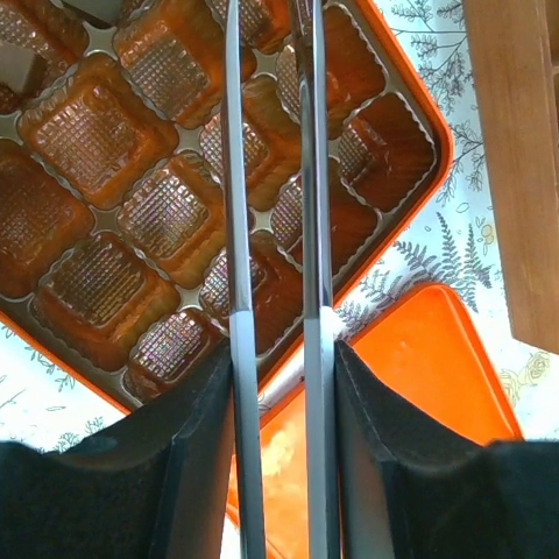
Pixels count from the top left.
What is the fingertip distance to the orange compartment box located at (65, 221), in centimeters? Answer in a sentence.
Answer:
From the end effector fingertips to the orange compartment box located at (65, 221) it is 12.0 centimeters.
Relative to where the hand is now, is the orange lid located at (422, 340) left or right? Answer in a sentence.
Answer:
With respect to the fingers, the orange lid located at (422, 340) is located on the right.
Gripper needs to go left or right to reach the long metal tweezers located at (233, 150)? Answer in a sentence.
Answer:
Measured against the claw, the long metal tweezers located at (233, 150) lies left.
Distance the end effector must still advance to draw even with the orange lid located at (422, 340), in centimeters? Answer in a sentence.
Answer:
Along the gripper's pointing direction, the orange lid located at (422, 340) lies ahead of the fingertips by 9.4 centimeters.
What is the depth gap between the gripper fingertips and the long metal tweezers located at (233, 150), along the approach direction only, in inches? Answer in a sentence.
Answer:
Projected onto the approach axis, the distance from the fingertips to the long metal tweezers located at (233, 150) comes to 1.3 inches.
